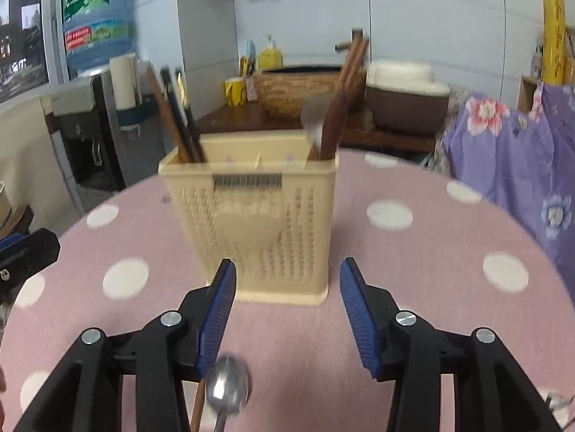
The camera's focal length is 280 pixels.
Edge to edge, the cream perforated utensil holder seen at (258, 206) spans 13.0 cm.
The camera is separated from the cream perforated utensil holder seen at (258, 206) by 21.4 cm.
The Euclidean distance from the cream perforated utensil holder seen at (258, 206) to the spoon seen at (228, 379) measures 14.3 cm.
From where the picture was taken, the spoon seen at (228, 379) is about 18.4 cm away.
